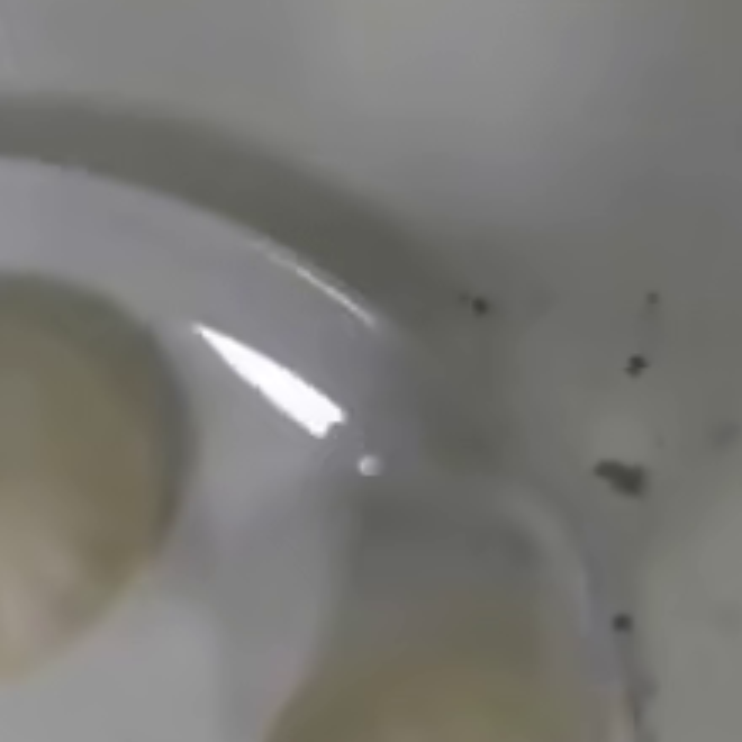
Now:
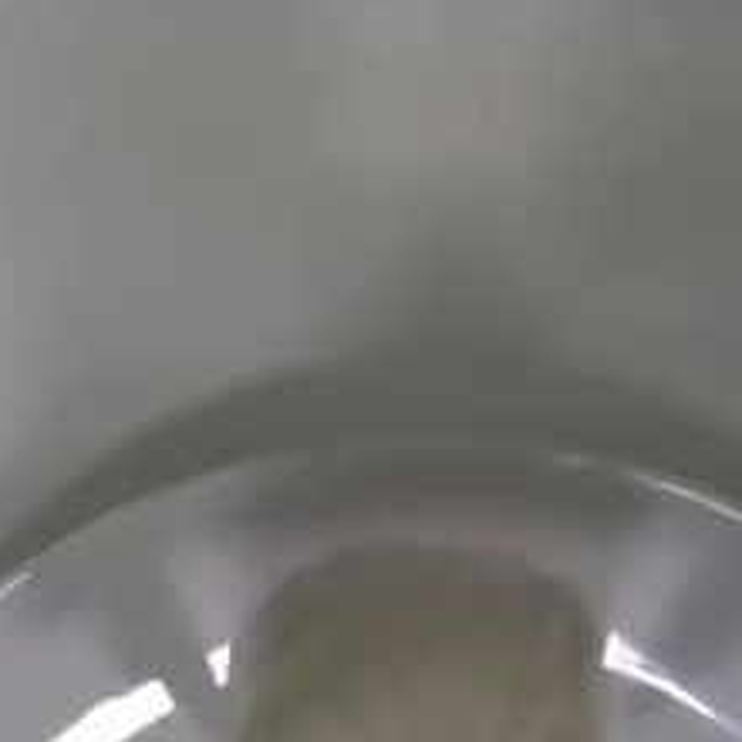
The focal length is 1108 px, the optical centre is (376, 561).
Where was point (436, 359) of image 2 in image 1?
[68, 115]
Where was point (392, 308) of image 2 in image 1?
[30, 60]
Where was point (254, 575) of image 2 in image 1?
out of view
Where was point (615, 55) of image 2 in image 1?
out of view
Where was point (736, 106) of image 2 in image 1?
out of view
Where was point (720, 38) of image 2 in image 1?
out of view
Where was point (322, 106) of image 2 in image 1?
out of view
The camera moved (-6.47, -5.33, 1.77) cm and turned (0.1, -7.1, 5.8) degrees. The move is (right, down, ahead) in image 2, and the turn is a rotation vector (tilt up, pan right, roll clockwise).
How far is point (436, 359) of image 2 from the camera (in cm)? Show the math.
In image 1: (68, 115)
Lens distortion: small
Without the rotation = (68, 115) rotated by (-0.1, 7.1, -5.8) degrees = (170, 155)
Parallax in x = 170 − 436 = -266 px
Pixels from centre = 170 − 376 = -206 px
Depth = (focal length × move right − pixels from centre × move ahead) / parallax = (1108 × (-6.47) − (-206) × 1.77) / (-266) = (-7168.76 − (-364.62)) / (-266) = -6804.14 / (-266) = 25.6 cm
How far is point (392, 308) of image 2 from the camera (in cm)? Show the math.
In image 1: (30, 60)
Lens distortion: small
Without the rotation = (30, 60) rotated by (-0.1, 7.1, -5.8) degrees = (129, 108)
Parallax in x = 129 − 392 = -263 px
Pixels from centre = 129 − 376 = -247 px
Depth = (focal length × move right − pixels from centre × move ahead) / parallax = (1108 × (-6.47) − (-247) × 1.77) / (-263) = (-7168.76 − (-437.19)) / (-263) = -6731.57 / (-263) = 25.6 cm
